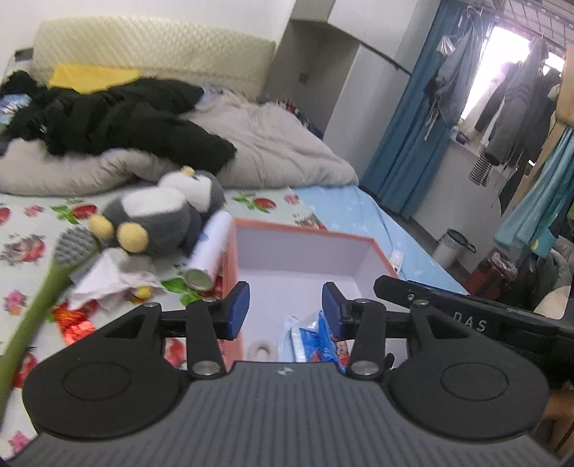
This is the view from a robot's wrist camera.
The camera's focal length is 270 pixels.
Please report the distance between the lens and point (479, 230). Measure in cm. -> 181.5 centimeters
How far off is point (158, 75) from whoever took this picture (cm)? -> 147.6 centimeters
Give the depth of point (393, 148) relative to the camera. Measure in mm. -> 2327 millimeters
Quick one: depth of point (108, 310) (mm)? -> 352 millimeters
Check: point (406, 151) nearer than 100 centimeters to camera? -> no
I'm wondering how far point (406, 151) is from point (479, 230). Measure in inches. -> 38.1 inches
